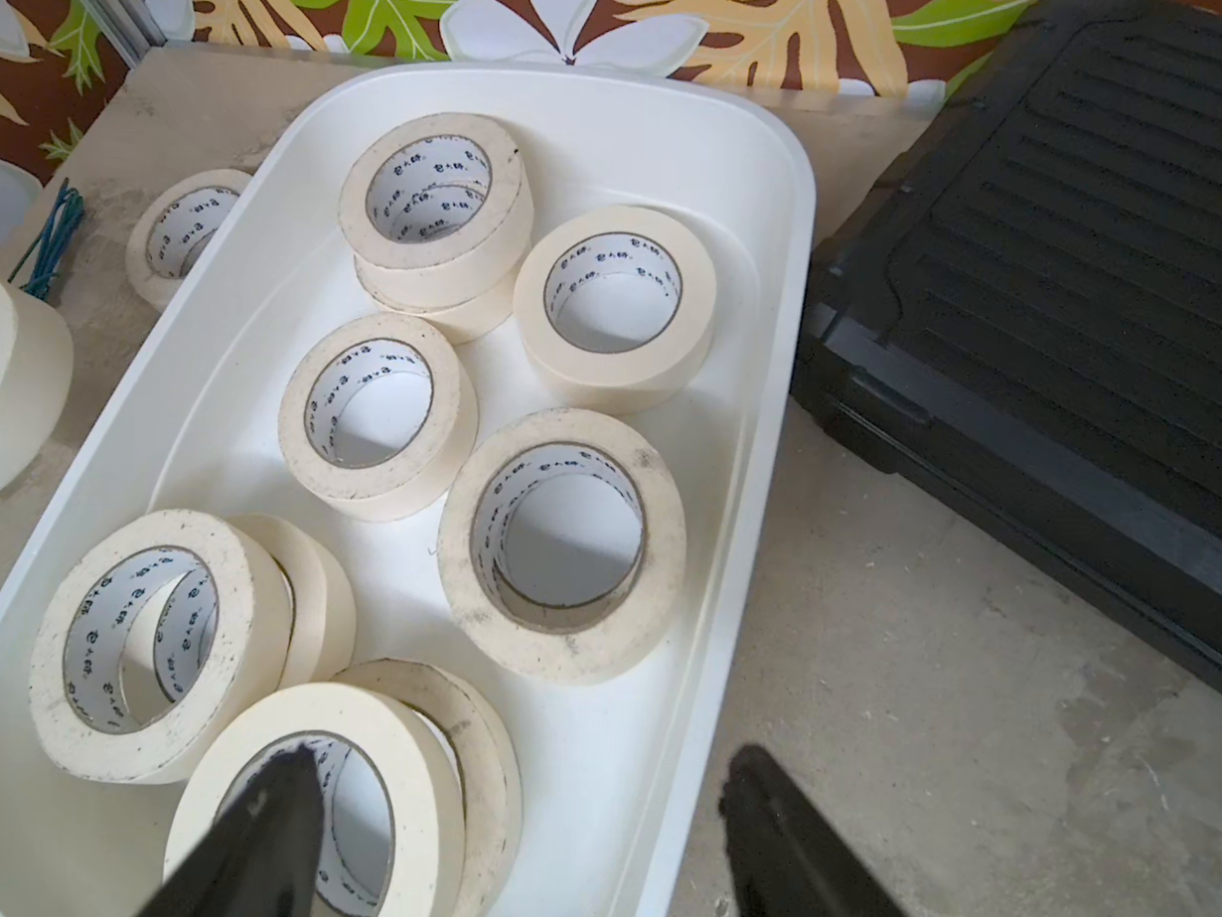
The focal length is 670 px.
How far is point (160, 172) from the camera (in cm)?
58.8
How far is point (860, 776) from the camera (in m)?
0.300
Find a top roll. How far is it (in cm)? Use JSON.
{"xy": [433, 202], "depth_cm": 46.4}
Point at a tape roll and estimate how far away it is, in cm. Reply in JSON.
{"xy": [619, 272], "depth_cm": 43.7}
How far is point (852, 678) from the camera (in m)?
0.318
